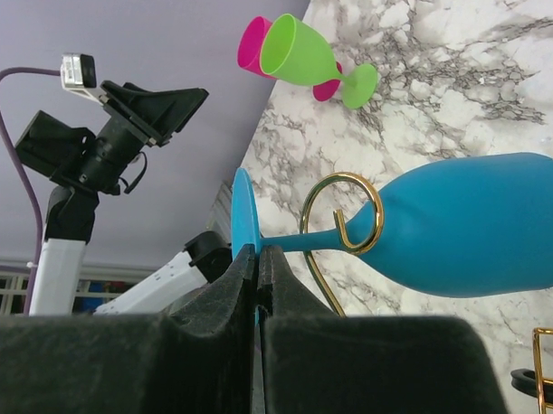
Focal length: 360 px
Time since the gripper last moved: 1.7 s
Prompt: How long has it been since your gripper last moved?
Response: It has been 1.7 seconds since my gripper last moved.

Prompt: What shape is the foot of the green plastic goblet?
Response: A flat, round disc

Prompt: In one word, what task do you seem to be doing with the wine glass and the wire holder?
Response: Racking

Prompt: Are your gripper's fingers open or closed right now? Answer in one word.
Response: Closed

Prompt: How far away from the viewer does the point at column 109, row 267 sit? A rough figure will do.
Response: 91 cm

